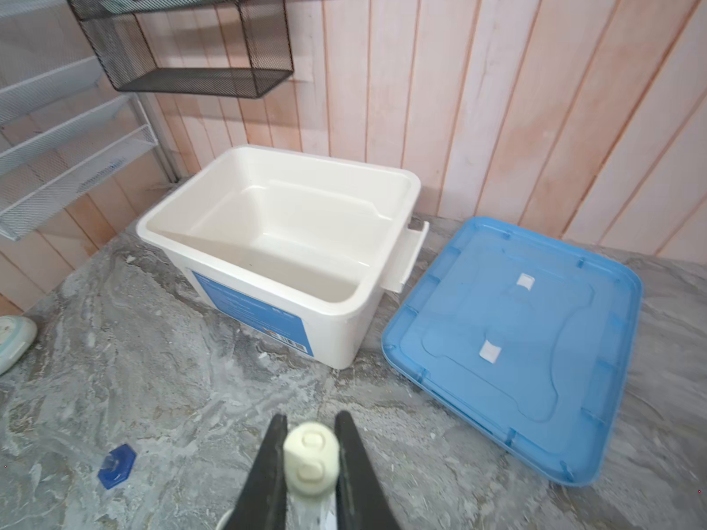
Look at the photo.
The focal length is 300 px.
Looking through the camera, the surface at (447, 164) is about 22in away.
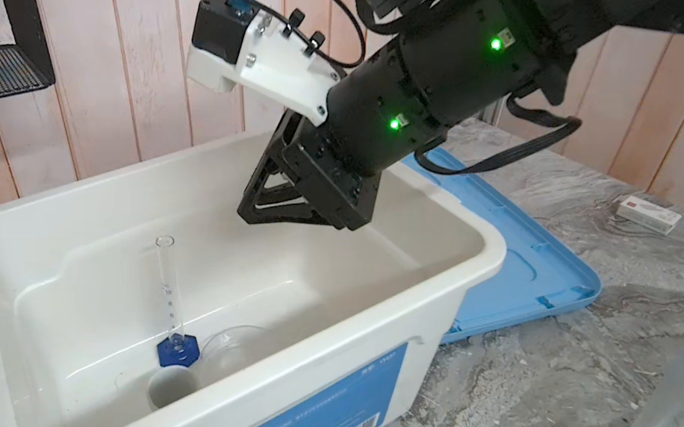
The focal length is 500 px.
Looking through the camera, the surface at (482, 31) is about 10in away.
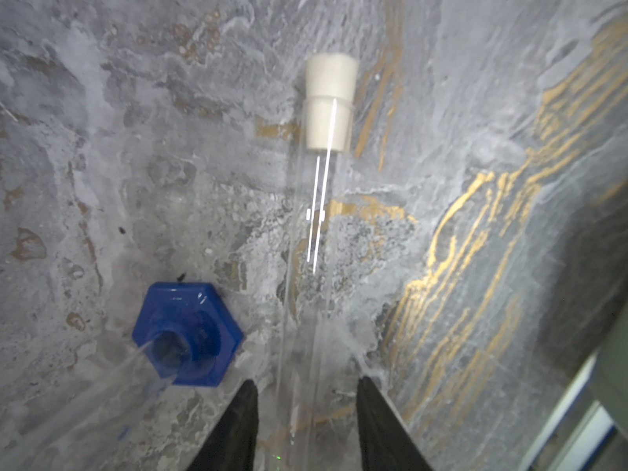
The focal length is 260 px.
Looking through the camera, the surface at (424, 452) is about 4in away.
